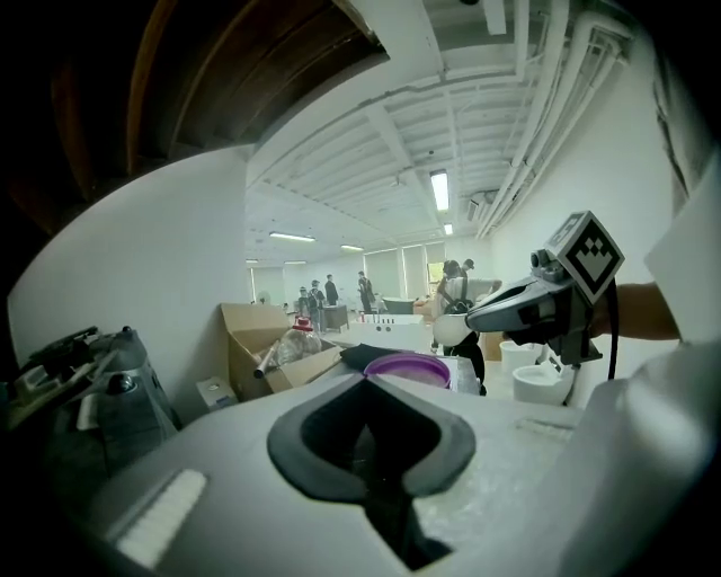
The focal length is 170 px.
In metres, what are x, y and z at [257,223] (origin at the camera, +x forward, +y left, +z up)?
(3.073, 2.150, 1.382)

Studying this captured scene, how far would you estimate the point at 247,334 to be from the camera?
1038 millimetres

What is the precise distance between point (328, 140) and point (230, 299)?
5.617ft

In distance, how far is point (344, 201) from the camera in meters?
2.744

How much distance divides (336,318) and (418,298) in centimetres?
227.2

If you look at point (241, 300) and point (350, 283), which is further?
point (350, 283)

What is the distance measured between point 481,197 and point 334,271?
12.754ft

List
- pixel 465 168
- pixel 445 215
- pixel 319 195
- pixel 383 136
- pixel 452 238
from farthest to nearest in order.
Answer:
pixel 452 238 > pixel 445 215 > pixel 319 195 > pixel 465 168 > pixel 383 136

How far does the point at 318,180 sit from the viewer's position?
80.73 inches

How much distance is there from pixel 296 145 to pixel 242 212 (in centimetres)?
72.0

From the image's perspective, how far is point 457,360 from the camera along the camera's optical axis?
594 millimetres

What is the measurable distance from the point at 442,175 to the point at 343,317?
399.6 centimetres

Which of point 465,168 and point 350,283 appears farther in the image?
point 350,283

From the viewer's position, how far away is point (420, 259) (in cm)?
427.5

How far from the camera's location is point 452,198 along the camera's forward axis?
8.483 feet

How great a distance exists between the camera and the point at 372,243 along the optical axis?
4.498 m

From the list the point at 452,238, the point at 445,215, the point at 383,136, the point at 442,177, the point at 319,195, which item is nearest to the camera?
the point at 383,136

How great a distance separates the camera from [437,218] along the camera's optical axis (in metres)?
3.351

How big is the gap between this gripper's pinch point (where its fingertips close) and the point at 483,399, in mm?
69

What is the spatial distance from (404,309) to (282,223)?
3908 mm

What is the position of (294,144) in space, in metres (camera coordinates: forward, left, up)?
(1.105, 0.555, 1.212)

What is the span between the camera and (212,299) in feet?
3.171

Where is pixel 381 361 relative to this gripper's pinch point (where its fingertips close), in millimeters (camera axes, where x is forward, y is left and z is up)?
(256, -37, -107)

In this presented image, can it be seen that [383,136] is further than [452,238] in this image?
No

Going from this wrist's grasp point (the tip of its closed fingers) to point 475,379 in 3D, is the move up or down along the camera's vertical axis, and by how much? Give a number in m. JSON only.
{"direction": "down", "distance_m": 0.234}

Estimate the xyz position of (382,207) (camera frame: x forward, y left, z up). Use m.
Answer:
(3.094, -0.408, 1.600)

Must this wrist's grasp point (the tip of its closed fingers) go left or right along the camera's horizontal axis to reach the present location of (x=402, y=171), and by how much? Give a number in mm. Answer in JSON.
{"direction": "right", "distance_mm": 462}
